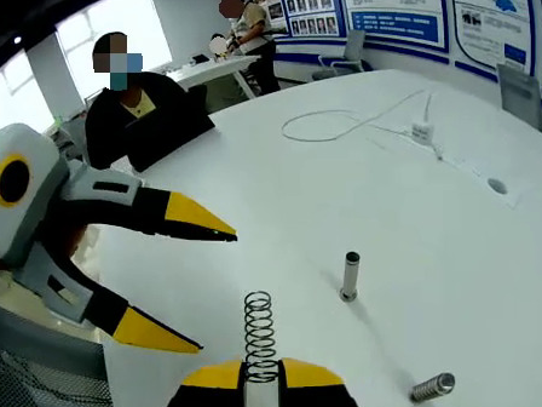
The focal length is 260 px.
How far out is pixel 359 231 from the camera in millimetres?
279

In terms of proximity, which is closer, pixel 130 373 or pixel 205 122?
pixel 130 373

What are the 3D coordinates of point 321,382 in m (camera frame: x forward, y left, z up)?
(0.072, -0.018, -0.062)

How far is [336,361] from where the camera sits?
17.4 centimetres

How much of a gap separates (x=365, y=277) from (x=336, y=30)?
10.280 feet

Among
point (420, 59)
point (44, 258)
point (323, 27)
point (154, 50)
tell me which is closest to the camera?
point (44, 258)

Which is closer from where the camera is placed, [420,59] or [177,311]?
[177,311]

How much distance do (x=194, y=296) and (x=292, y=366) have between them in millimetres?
188

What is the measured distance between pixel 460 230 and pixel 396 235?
91 mm

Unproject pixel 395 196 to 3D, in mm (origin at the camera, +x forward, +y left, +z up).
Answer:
(313, -165, 13)

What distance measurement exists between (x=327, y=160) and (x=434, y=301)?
0.274 metres

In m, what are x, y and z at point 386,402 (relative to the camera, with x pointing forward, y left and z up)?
(0.136, -0.093, -0.149)

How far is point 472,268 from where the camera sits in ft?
0.679

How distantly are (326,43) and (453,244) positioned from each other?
3267mm

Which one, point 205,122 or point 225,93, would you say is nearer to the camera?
point 205,122

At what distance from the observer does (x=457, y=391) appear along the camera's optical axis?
122 millimetres

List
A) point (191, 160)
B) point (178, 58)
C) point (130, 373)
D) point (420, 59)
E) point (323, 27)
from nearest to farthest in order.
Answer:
point (130, 373) < point (191, 160) < point (420, 59) < point (323, 27) < point (178, 58)

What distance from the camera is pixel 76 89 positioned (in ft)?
10.389

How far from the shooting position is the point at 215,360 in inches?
7.53

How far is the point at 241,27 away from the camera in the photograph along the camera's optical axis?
206.5cm

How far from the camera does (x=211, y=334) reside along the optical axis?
213 millimetres

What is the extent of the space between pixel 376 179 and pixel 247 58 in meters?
2.050

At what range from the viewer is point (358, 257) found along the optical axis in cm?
18.5
